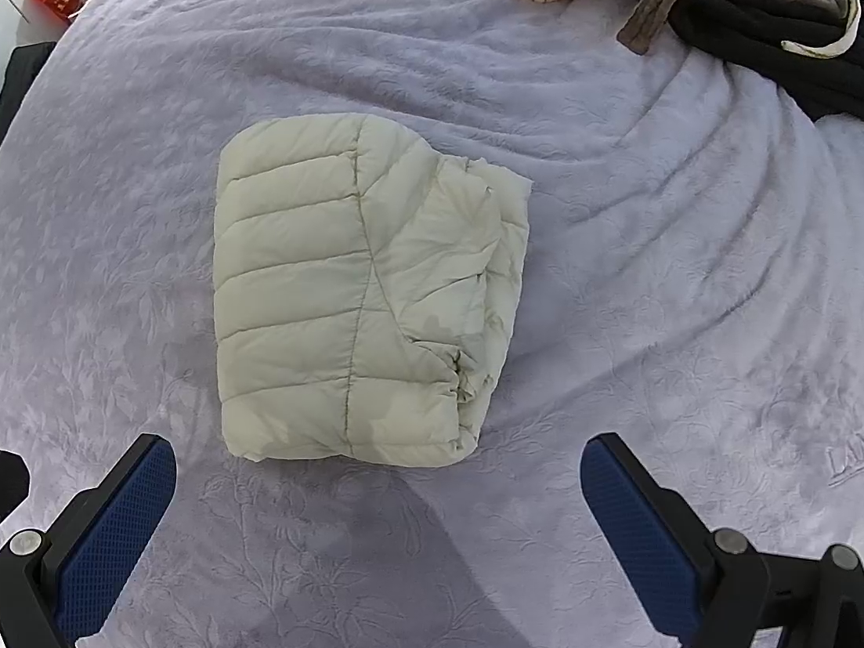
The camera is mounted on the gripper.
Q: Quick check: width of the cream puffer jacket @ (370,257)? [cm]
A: Measured across, the cream puffer jacket @ (370,257) comes to 24.2 cm.
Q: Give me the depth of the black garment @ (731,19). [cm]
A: The range from the camera to the black garment @ (731,19) is 35.7 cm.
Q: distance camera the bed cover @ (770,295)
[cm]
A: The camera sees the bed cover @ (770,295) at a depth of 29.7 cm.
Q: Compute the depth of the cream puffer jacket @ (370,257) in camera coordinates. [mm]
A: Relative to the camera, the cream puffer jacket @ (370,257) sits at a depth of 355 mm.
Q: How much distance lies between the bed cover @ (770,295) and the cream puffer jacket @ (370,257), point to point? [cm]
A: Taking depth into account, the bed cover @ (770,295) and the cream puffer jacket @ (370,257) are 33.4 cm apart.
